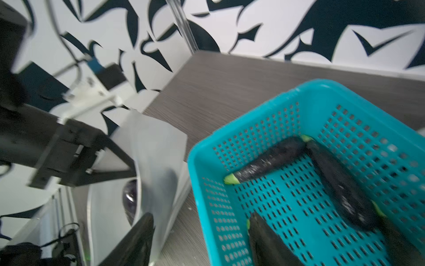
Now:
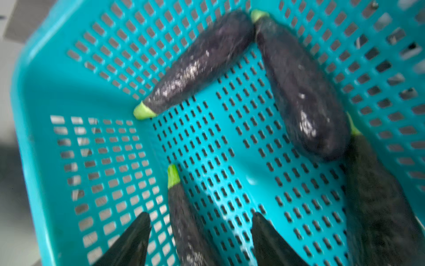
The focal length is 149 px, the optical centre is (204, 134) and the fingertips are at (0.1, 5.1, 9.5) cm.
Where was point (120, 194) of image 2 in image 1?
[222, 229]
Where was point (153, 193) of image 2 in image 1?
[239, 237]
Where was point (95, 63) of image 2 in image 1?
[220, 152]
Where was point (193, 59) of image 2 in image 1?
[272, 157]
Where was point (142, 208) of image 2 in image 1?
[233, 244]
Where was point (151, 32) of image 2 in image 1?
[249, 141]
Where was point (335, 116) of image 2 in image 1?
[364, 202]
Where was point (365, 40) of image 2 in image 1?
[376, 160]
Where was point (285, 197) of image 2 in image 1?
[341, 259]
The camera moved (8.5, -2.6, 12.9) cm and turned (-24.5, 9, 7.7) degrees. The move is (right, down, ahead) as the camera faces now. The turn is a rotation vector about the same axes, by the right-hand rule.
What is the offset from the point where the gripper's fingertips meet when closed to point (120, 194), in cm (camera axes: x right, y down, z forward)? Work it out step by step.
Match in image 1: (222, 229)
Lens distortion: small
With the camera's turn undone = (222, 229) rotated by (24.5, -9, -7.7) degrees = (204, 153)
Disparity in x = 204 - 120 = 84 px
Pixels from centre = 204 - 204 = 0 px
Depth = (focal length × move right - pixels from centre × move ahead) / disparity = (149 × 8.5 - 0 × 12.9) / 84 = (1266.5 - 0) / 84 = 1266.5 / 84 = 15.1 cm
Right of the camera ≈ -8.6 cm
Down from the camera ≈ 5.7 cm
From the fingertips = (right, down, depth) - fingertips = (-8.6, 5.7, 15.1) - (0.1, 5.1, 9.5) = (-8.7, 0.6, 5.6) cm
Between the fingers? no
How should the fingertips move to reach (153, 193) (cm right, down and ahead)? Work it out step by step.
Match in image 1: (239, 237)
Lens distortion: small
With the camera's turn undone = (239, 237) rotated by (24.5, -9, -7.7) degrees = (218, 156)
Disparity in x = 218 - 153 = 65 px
Pixels from centre = 218 - 204 = 14 px
Depth = (focal length × move right - pixels from centre × move ahead) / disparity = (149 × 8.5 - 14 × 12.9) / 65 = (1266.5 - 180.6) / 65 = 1085.9 / 65 = 16.7 cm
Right of the camera ≈ -5.8 cm
Down from the camera ≈ 6.2 cm
From the fingertips = (right, down, depth) - fingertips = (-5.8, 6.2, 16.7) - (0.1, 5.1, 9.5) = (-5.9, 1.1, 7.2) cm
Between the fingers? no
